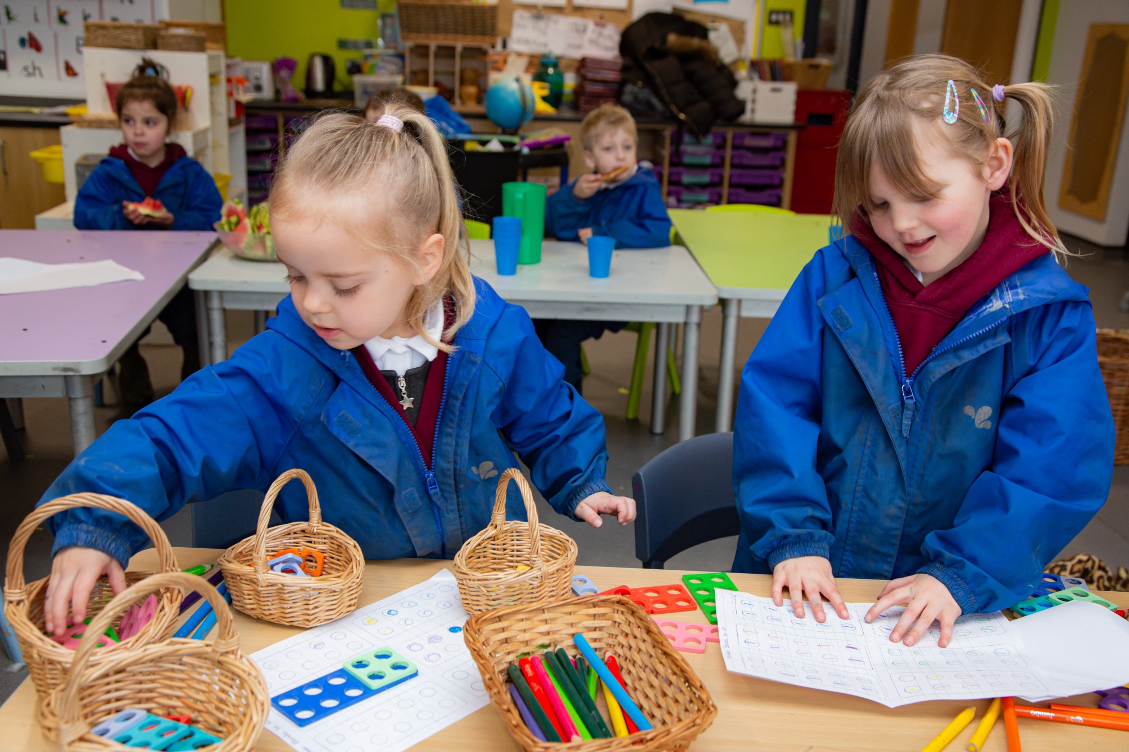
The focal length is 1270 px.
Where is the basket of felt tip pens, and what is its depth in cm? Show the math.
Location: (587, 676)
Opposite edges: (465, 640), (716, 715)
Span in pixels = sqrt((716 - 465)^2 + (715 - 640)^2) = 262 px
Real span ≈ 20.4 cm
Distance from the camera = focal length * real span / span in pixels = 1270 * 20.4 / 262 = 98.9 cm
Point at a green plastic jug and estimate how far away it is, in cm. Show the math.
Location: (528, 215)
Opposite edges: (520, 183), (535, 263)
Span in pixels = sqrt((535 - 520)^2 + (263 - 183)^2) = 81 px
Real span ≈ 15.4 cm
Distance from the camera = focal length * real span / span in pixels = 1270 * 15.4 / 81 = 241.5 cm
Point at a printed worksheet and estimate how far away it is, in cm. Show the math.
Location: (872, 652)
Opposite edges: (719, 634), (1042, 673)
Span in pixels = sqrt((1042 - 719)^2 + (673 - 634)^2) = 325 px
Real span ≈ 27.8 cm
Distance from the camera = focal length * real span / span in pixels = 1270 * 27.8 / 325 = 108.6 cm
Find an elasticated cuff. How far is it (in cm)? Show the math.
Location: (92, 541)
Opposite edges: (55, 534), (130, 549)
Span in pixels = sqrt((130 - 55)^2 + (549 - 534)^2) = 76 px
Real span ≈ 6.2 cm
Distance from the camera = focal length * real span / span in pixels = 1270 * 6.2 / 76 = 103.6 cm
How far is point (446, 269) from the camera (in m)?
1.33
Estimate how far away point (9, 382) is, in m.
1.69
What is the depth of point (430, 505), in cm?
134.2
